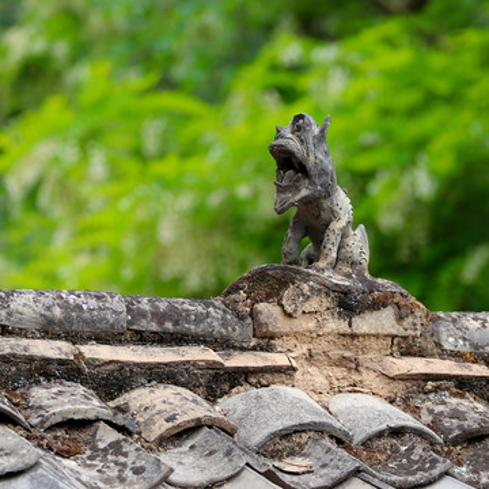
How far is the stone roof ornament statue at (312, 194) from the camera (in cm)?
886.5
